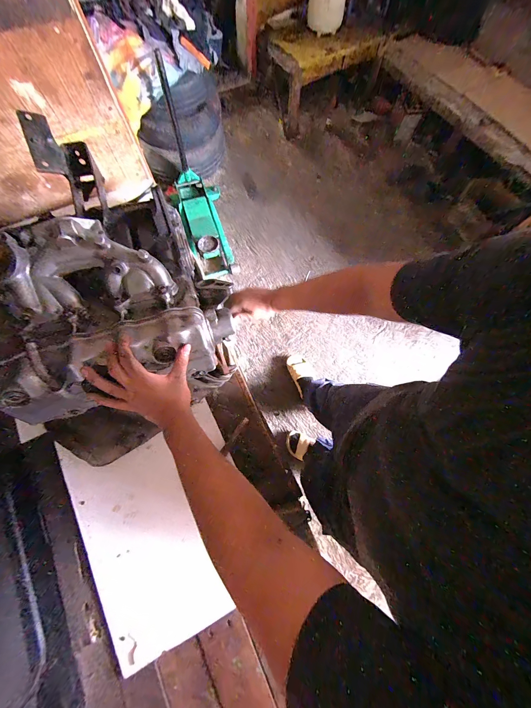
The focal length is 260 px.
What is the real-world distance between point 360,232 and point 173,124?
115.2 centimetres

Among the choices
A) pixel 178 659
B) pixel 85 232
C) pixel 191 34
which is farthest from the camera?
pixel 191 34

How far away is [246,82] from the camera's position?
5.449 feet

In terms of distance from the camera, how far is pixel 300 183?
1.673 m

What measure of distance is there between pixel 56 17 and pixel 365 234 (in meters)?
1.503

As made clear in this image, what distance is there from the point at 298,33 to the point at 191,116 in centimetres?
82.0

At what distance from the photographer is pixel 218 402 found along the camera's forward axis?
27.07 inches

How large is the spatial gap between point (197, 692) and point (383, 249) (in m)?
1.955

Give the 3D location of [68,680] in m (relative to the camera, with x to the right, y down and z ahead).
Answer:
(-0.357, 0.593, 0.480)

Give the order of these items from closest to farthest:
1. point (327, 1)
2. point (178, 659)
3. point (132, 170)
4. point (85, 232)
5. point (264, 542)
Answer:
point (264, 542) < point (85, 232) < point (178, 659) < point (132, 170) < point (327, 1)

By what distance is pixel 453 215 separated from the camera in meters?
1.550

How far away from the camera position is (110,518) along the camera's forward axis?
58.4 cm

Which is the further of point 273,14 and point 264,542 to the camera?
point 273,14

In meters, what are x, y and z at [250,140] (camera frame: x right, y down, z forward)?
(-0.094, -1.378, 1.709)

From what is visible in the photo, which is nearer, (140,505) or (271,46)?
(140,505)

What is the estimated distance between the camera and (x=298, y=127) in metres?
1.753

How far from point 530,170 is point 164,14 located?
6.319 ft

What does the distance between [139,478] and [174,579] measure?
224 mm

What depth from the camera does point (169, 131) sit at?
1.325 metres

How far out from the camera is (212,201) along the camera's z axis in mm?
1516

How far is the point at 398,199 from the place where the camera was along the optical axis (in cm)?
154.7

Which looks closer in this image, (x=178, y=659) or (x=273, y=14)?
(x=178, y=659)

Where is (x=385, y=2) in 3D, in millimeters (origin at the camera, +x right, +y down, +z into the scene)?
(621, -1813, 1363)
